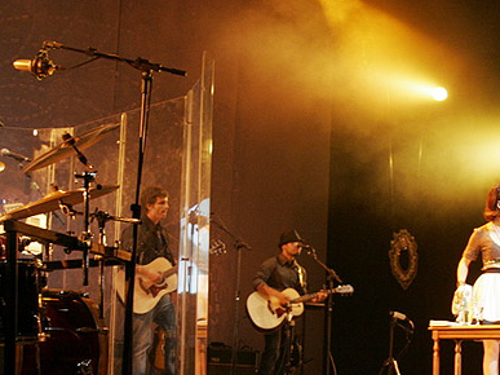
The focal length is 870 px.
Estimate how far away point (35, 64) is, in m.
4.11
